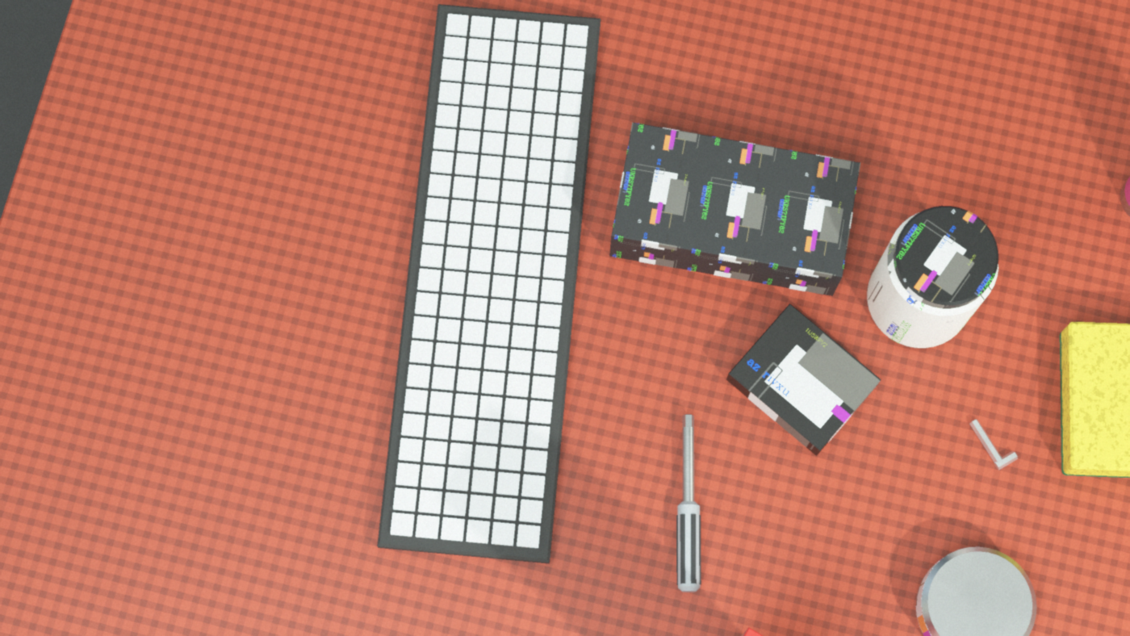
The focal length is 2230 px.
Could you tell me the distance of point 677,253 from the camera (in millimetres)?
1692

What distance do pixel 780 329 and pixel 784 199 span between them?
3.90 inches

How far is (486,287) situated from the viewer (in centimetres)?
171.4

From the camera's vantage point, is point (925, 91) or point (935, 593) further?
point (925, 91)

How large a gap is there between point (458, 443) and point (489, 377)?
0.183ft

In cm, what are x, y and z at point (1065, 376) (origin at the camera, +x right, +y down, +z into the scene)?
(38.1, 4.4, 169.7)

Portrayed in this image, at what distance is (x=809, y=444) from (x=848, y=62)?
0.315 m

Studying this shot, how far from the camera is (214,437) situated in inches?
67.09

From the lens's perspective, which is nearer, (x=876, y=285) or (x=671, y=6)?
(x=876, y=285)

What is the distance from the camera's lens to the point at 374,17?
178.3 centimetres

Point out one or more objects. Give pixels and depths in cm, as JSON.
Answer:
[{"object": "jar", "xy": [933, 276], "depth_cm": 159.7}, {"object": "keyboard", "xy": [491, 286], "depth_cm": 171.8}]

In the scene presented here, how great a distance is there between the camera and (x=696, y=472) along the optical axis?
1.699 meters

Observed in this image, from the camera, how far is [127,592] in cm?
167.7

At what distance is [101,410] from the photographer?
5.605ft

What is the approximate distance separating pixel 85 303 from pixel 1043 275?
74.4 cm

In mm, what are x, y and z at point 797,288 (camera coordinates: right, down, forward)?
(180, -23, 1728)

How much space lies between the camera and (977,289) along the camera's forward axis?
5.234 feet
